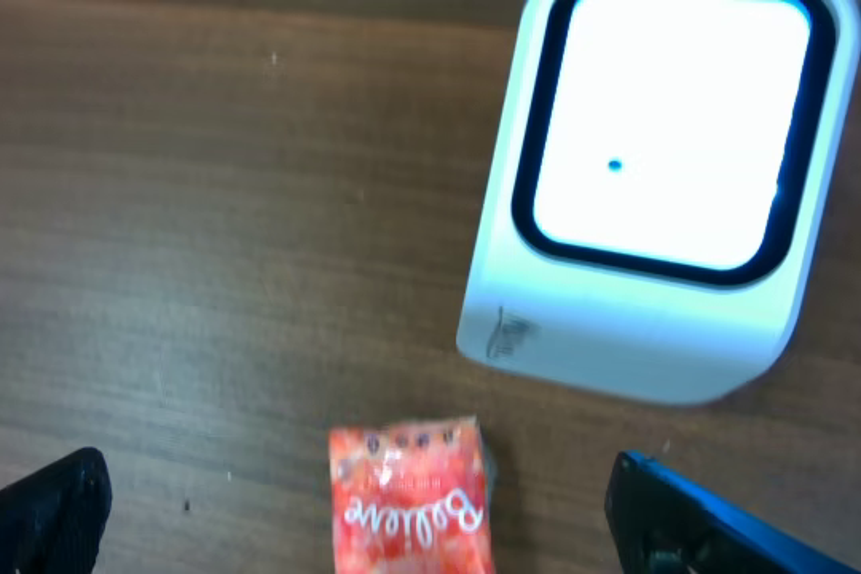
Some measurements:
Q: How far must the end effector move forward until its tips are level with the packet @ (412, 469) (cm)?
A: 5.4 cm along the approach axis.
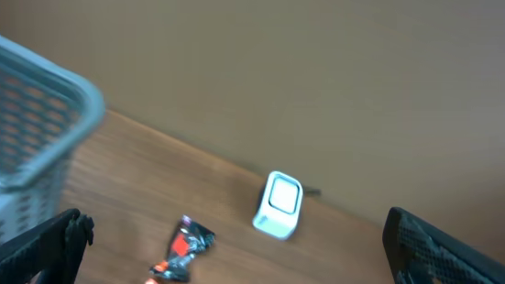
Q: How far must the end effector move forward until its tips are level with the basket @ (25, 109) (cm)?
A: 31.5 cm along the approach axis.
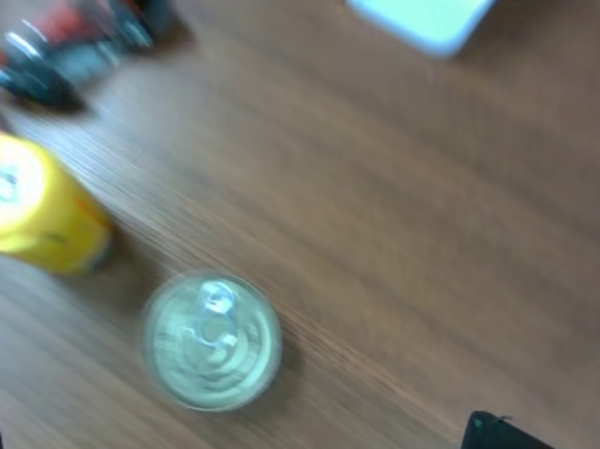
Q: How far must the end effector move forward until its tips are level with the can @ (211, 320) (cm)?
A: 15.6 cm along the approach axis.
